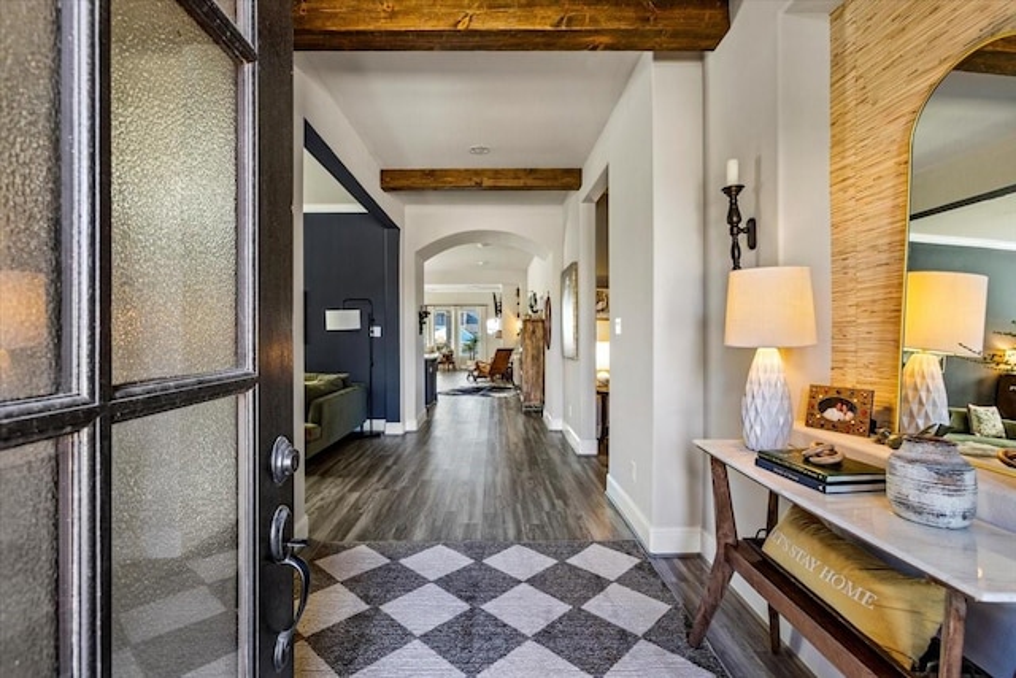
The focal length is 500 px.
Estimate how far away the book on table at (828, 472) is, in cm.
135.3
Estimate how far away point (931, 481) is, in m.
1.074
